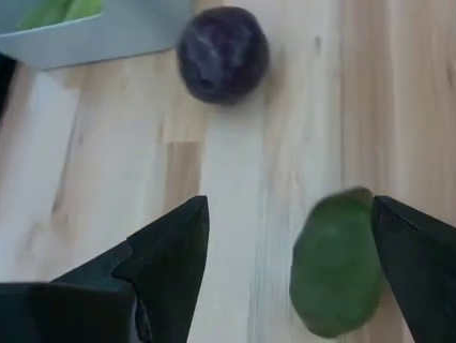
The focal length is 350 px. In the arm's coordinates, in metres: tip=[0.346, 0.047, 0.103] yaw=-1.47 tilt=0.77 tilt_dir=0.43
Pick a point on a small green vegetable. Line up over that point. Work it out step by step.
Small green vegetable: pixel (337, 263)
Spot straight below the gripper: (321, 240)
Gap right in the picture ≈ 0.007 m
Gap up in the picture ≈ -0.011 m
Picture right, in the arm's axes = (cos(yaw), sin(yaw)) = (cos(-1.47), sin(-1.47)) = (0.101, -0.995)
Picture up, in the arm's axes = (-sin(yaw), cos(yaw)) = (0.995, 0.101)
Move = gap right × picture right + gap up × picture up = 0.007 × (0.101, -0.995) + (-0.011) × (0.995, 0.101) = (-0.010, -0.008) m
Goal = tip + move = (0.346, 0.047) + (-0.010, -0.008) = (0.336, 0.039) m
Distance to move = √((-0.010)² + (-0.008)²) = 0.013 m
Lined up before moving (within 0.02 m)? 0.013 < 0.02, so yes
